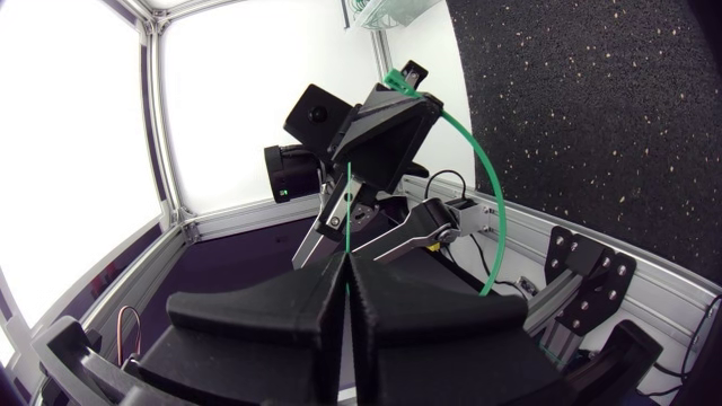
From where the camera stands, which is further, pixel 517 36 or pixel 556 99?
pixel 517 36

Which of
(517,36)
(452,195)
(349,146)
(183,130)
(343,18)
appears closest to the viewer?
(349,146)

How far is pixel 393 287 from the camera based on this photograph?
0.061 meters

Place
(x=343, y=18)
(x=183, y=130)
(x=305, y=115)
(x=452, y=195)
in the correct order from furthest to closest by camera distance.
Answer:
(x=183, y=130) → (x=343, y=18) → (x=452, y=195) → (x=305, y=115)

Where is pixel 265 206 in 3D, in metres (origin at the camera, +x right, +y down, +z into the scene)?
(-0.257, 0.051, 0.747)

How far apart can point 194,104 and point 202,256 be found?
8.603 ft

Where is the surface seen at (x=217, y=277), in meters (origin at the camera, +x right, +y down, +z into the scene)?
(-1.493, 0.984, 2.479)

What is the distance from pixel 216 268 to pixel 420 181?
2828 millimetres

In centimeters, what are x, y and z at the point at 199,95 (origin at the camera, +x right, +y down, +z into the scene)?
(-46.9, -29.5, 65.7)

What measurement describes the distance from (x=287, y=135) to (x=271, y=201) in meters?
0.205

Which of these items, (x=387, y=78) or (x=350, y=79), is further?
(x=350, y=79)

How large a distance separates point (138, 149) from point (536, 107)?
0.932 m

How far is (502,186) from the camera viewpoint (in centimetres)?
42.6

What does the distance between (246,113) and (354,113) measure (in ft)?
2.045

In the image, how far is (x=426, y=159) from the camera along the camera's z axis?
70.7 cm

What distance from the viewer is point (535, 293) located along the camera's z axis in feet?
1.207

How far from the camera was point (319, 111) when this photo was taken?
0.671ft

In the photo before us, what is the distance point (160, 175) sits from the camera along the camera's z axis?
63.5 centimetres

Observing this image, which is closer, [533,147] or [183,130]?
[533,147]

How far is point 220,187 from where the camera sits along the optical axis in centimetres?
73.0

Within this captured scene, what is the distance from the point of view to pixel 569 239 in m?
0.262

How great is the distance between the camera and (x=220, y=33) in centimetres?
63.0

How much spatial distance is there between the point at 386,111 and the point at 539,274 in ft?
1.493
